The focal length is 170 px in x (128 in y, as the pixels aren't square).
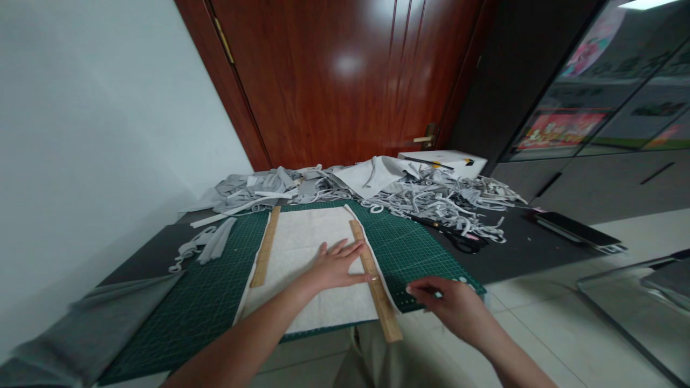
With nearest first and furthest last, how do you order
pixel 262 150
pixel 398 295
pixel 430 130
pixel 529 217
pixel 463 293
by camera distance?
1. pixel 463 293
2. pixel 398 295
3. pixel 529 217
4. pixel 262 150
5. pixel 430 130

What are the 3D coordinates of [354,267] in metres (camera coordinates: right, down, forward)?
(0.004, 0.211, 0.373)

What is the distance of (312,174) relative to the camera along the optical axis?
0.702 m

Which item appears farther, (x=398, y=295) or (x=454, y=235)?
(x=454, y=235)

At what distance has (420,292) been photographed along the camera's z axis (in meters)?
0.262

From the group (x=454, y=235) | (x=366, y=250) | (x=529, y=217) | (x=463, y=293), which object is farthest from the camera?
(x=529, y=217)

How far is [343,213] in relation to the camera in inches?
21.44

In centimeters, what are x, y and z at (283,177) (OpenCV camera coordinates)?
(-28.0, -9.4, 70.1)

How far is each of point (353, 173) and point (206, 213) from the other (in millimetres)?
548

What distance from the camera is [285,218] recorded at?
1.734 ft

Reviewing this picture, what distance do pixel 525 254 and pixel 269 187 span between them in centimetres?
77.8

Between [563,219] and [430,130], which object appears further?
[430,130]

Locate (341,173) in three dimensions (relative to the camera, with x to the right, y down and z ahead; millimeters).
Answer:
(-38, -102, 611)

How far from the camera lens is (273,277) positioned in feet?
1.133

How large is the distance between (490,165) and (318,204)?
798 millimetres

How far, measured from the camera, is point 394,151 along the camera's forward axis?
0.957m

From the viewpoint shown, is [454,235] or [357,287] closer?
[357,287]

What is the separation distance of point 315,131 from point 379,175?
44.3 centimetres

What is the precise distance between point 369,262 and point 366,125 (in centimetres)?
78.7

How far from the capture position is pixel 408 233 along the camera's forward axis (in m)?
0.470

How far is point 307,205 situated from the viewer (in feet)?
1.968

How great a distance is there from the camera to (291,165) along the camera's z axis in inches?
34.54

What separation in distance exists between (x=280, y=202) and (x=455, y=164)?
0.754m
